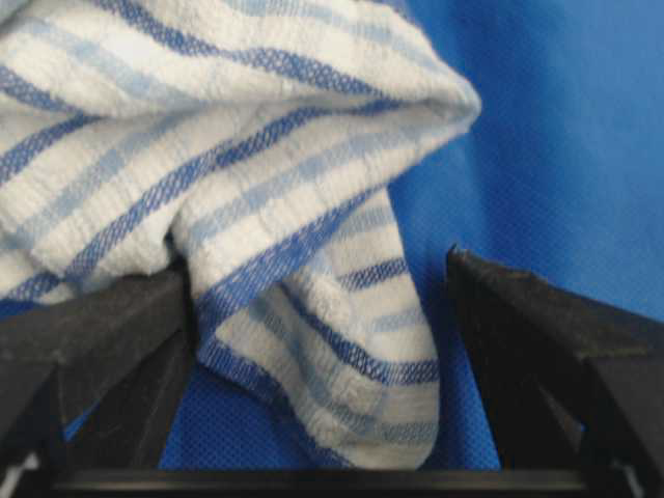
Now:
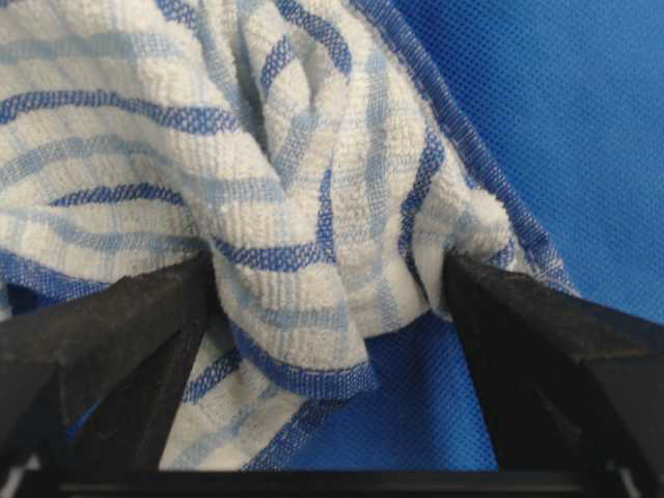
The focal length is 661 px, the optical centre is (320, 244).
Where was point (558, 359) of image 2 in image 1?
on the gripper
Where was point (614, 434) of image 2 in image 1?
on the gripper
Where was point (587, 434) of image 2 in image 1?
on the gripper
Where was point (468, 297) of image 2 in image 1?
on the gripper
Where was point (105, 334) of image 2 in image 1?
on the gripper
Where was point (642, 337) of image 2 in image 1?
on the gripper
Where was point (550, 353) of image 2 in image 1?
on the gripper
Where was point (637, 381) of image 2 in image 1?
on the gripper
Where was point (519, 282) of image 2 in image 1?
on the gripper
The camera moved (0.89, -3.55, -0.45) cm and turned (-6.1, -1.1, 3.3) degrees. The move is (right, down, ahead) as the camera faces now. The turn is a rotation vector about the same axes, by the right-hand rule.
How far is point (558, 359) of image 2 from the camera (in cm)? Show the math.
In image 1: it moves with the camera, so can't triangulate
Estimated depth: about 9.7 cm
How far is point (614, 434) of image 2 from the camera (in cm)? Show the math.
In image 1: it moves with the camera, so can't triangulate
Estimated depth: about 8.7 cm
